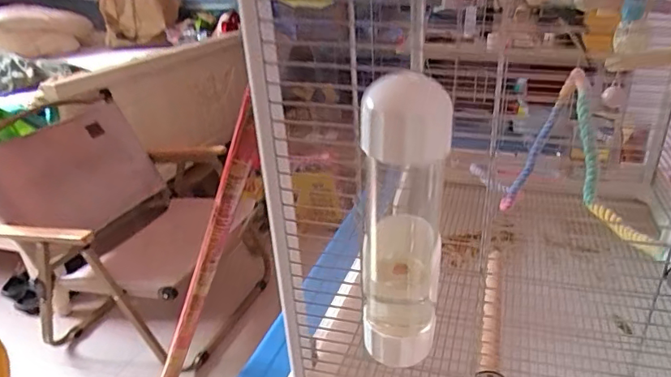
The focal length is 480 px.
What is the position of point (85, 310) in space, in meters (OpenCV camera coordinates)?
(-0.737, 0.369, 1.553)

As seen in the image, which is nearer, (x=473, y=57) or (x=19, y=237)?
(x=19, y=237)

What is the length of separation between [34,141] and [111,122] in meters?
0.19

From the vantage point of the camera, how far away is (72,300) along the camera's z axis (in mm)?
1564

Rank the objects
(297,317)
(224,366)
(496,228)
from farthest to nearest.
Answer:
(224,366) → (496,228) → (297,317)

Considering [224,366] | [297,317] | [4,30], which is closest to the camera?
[297,317]

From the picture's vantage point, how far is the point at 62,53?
2.24 meters

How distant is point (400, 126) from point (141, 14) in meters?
2.45

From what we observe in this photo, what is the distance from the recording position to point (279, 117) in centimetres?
33.3

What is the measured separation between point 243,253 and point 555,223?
1139 millimetres

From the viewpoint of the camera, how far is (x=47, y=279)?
4.028 ft

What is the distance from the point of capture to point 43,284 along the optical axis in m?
1.23

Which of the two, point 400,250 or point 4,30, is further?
point 4,30

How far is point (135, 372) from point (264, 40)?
4.120 ft

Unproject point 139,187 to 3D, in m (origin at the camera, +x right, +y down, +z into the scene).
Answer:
(-0.602, 0.002, 1.624)

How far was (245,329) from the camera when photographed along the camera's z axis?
1.45 metres

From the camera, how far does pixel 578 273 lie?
725 mm

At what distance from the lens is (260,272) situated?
1713mm

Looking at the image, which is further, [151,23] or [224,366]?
[151,23]

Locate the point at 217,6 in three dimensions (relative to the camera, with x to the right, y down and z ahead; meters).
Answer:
(-0.537, -0.843, 2.413)

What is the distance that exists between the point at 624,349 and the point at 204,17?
2238 millimetres

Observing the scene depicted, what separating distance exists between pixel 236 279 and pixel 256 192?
0.33 m

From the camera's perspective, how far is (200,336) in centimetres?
138.4
